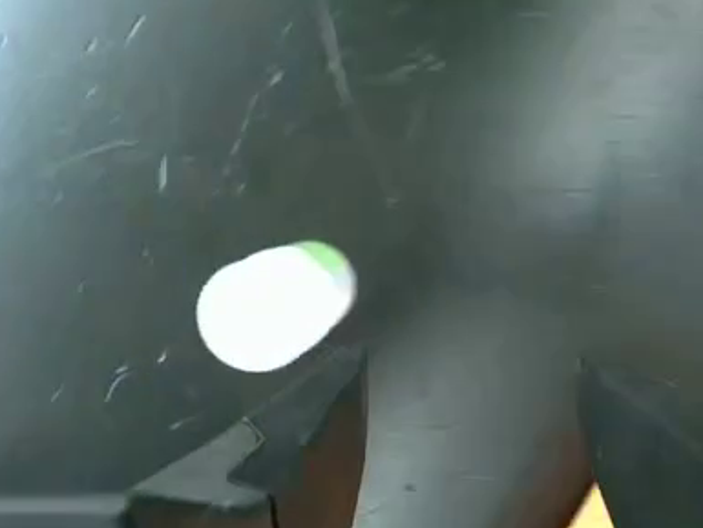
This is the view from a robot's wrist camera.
Find the depth of point (556, 517).
(A) 0.405m
(B) 0.119m
(C) 0.220m
(D) 0.065m
=> (C) 0.220m
distance camera point (11, 8)
(A) 0.141m
(B) 0.246m
(C) 0.081m
(D) 0.427m
=> (B) 0.246m
How far do you reckon point (694, 324) is from point (464, 430)?
(A) 0.095m
(B) 0.340m
(C) 0.180m
=> (A) 0.095m
Farther one, point (185, 225) or point (694, 324)?
(A) point (185, 225)
(B) point (694, 324)
=> (A) point (185, 225)
